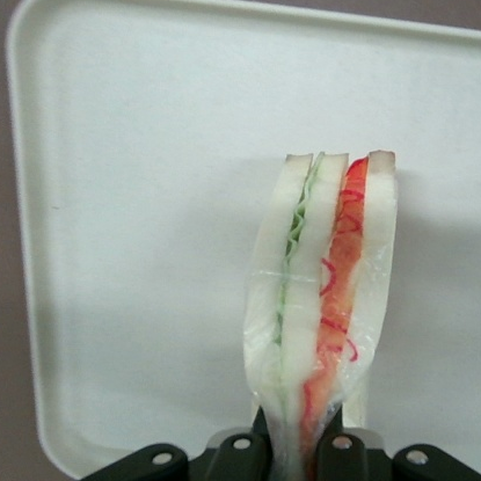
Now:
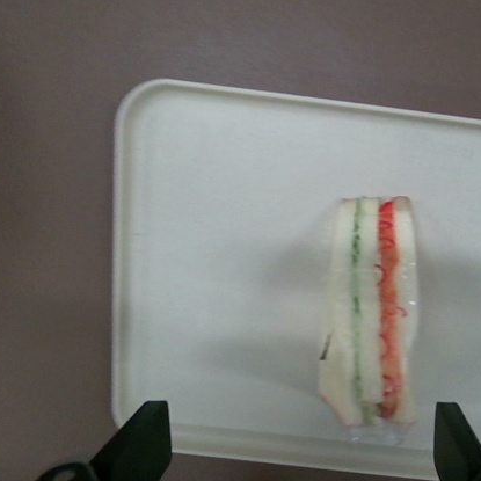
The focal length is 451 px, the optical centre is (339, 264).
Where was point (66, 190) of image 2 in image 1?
out of view
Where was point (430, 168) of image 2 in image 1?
[454, 111]
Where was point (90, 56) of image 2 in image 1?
out of view
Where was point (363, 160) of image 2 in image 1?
[361, 100]
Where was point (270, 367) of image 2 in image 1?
[241, 381]
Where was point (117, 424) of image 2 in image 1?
[46, 455]
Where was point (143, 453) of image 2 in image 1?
on the gripper
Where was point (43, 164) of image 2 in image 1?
out of view
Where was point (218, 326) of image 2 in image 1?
[170, 329]
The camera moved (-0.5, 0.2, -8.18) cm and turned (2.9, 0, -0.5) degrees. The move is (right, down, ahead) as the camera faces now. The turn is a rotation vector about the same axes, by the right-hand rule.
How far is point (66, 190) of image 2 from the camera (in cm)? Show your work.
Same point in image 1: out of view, so can't triangulate
Estimated depth ≈ 30.4 cm
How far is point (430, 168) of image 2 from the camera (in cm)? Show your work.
Same point in image 1: (454, 111)
Lens distortion: small
Without the rotation = (454, 111) rotated by (-2.9, 0, 0.5) degrees = (453, 137)
Disparity in y = 137 − 168 = -31 px
Pixels from centre = 137 − 264 = -127 px
Depth = (focal length × move down − pixels from centre × move ahead) ÷ disparity = (451 × 0.2 − (-127) × (-8.18)) ÷ (-31) = (90.2 − 1038.86) ÷ (-31) = -948.66 ÷ (-31) = 30.6 cm
